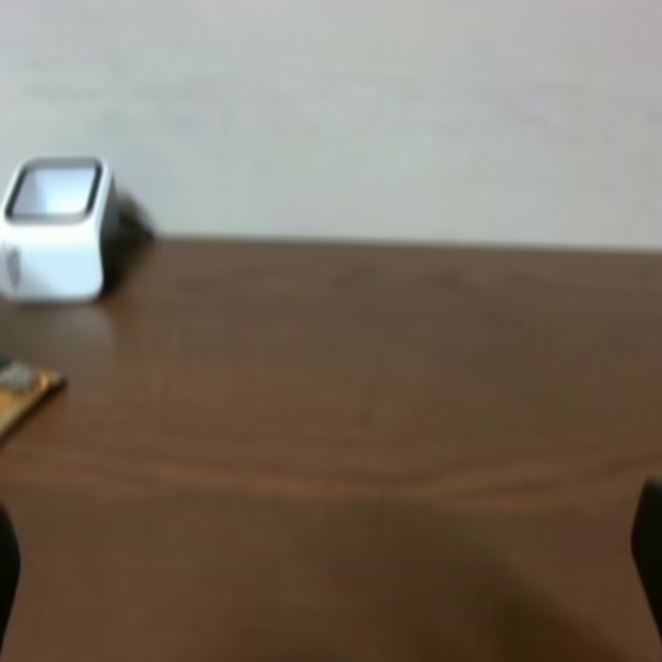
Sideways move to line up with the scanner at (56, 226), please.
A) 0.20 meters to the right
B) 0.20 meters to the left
B) 0.20 meters to the left
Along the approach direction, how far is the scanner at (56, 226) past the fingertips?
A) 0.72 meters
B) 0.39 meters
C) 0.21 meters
B) 0.39 meters
